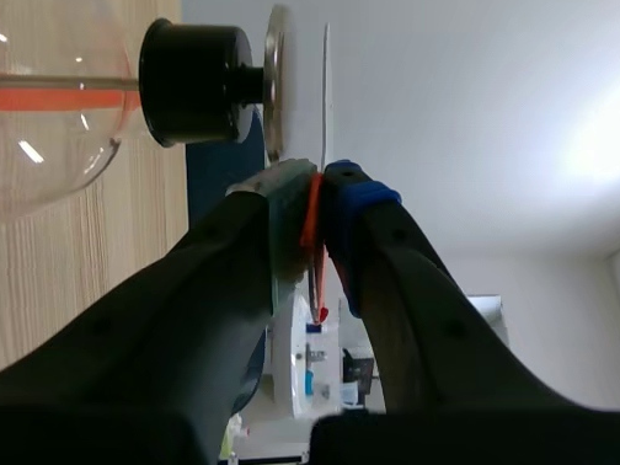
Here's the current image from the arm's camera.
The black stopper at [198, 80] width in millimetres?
34 mm.
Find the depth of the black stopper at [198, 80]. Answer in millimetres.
134 mm.
